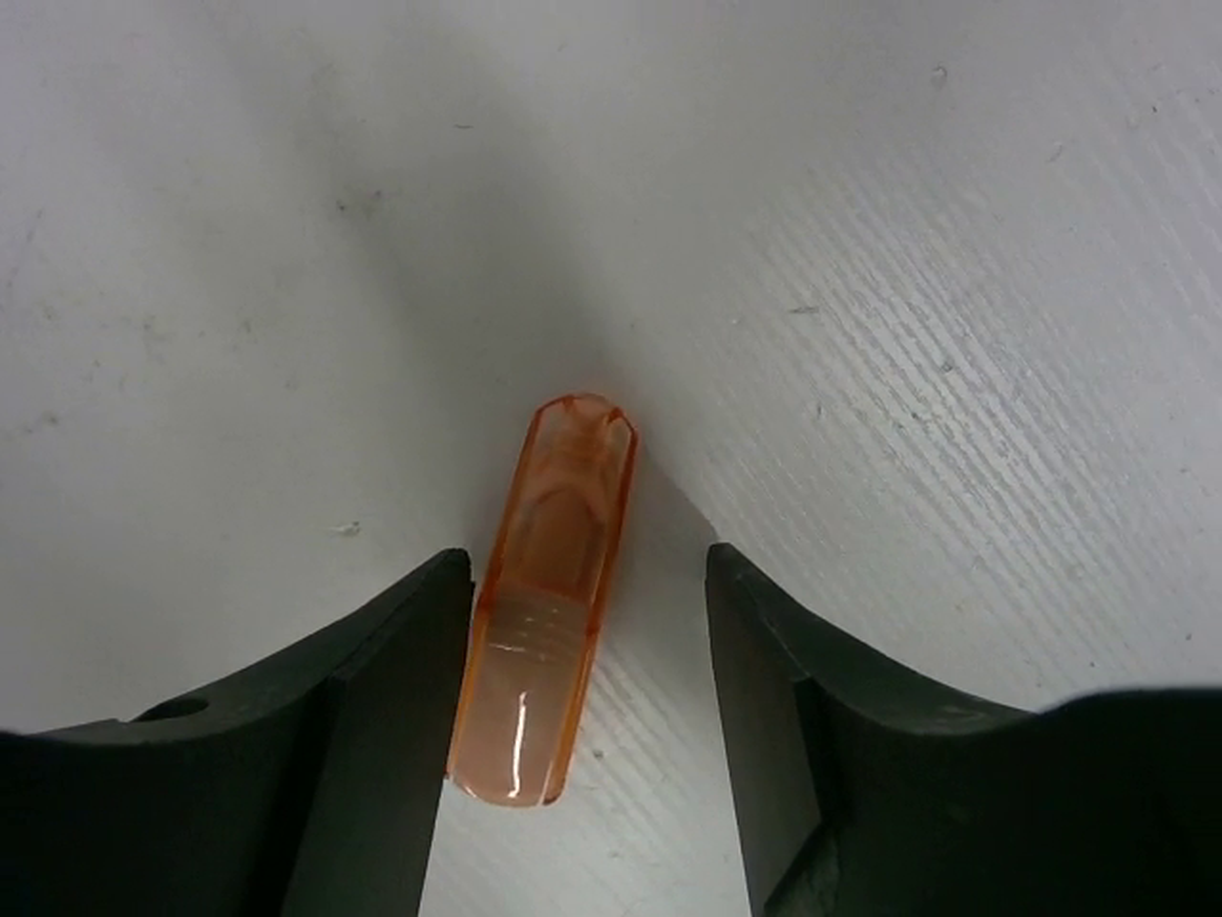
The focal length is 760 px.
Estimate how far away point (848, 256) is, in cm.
13.7
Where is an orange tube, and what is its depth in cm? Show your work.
Location: (537, 621)
Endpoints: (495, 803), (587, 397)
Span in pixels = sqrt((587 - 495)^2 + (803 - 397)^2) = 416 px
Physical span ≈ 8.3 cm
Depth = focal length * physical span / span in pixels = 760 * 8.3 / 416 = 15.2 cm
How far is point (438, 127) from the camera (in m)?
0.136
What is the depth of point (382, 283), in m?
0.143
